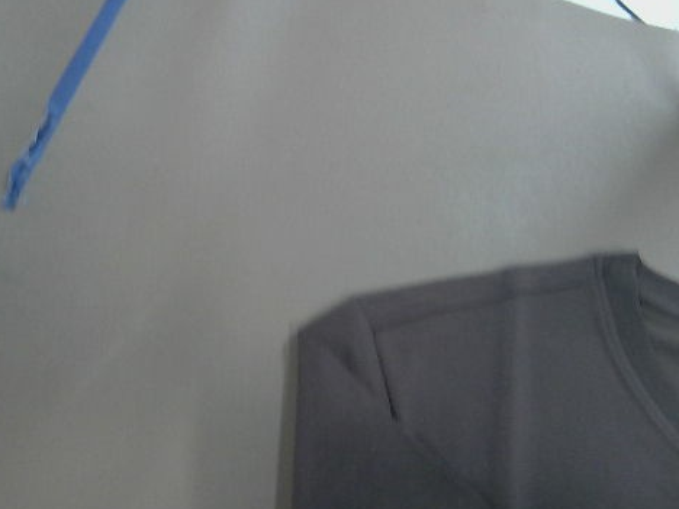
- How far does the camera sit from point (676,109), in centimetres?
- 42.1 cm
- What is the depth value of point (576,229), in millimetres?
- 365 mm
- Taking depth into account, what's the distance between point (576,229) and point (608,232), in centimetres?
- 1.8 cm
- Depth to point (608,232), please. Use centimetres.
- 36.8 cm
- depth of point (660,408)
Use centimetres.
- 32.8 cm
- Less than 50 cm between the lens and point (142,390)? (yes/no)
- yes
